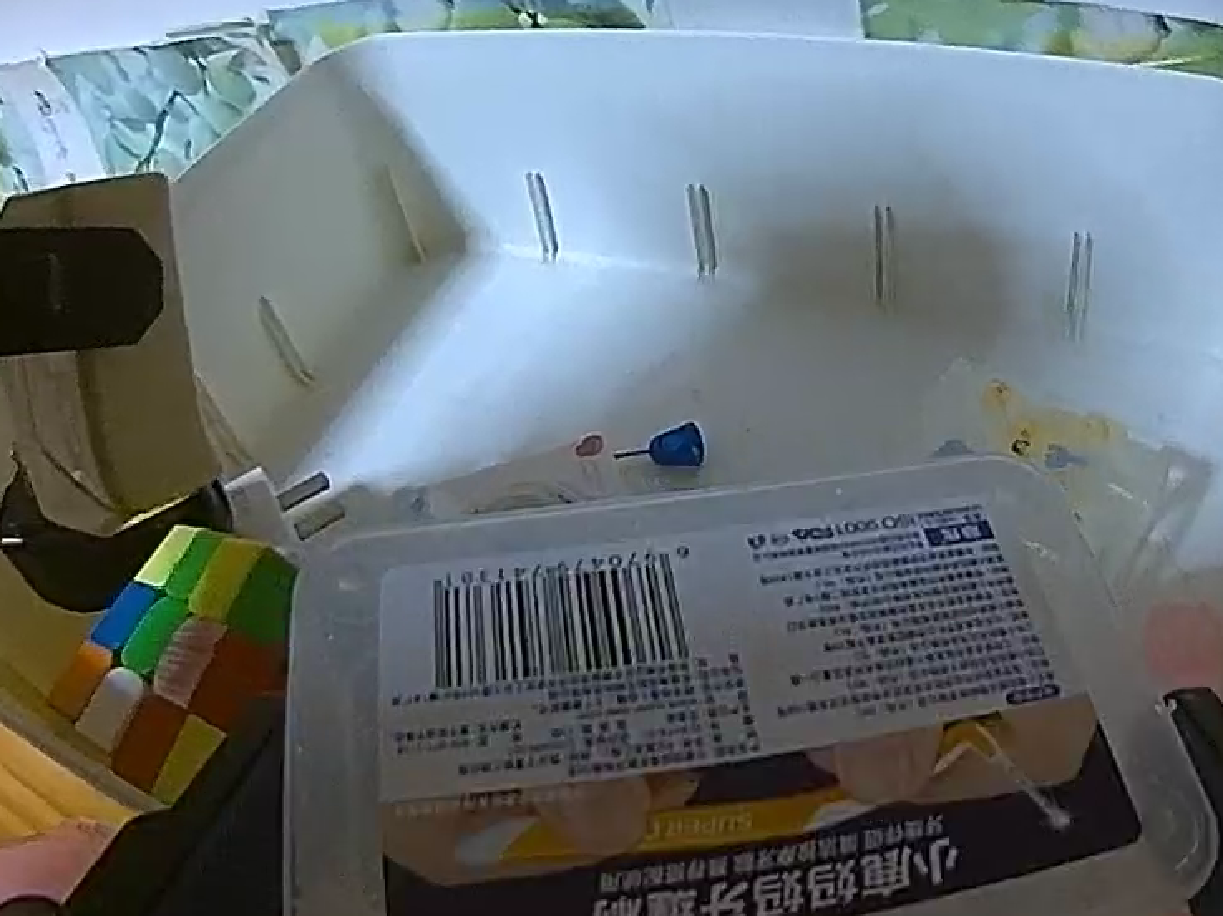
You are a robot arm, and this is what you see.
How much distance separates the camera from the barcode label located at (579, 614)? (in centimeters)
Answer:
10.3
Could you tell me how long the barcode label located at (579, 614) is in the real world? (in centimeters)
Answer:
2.6
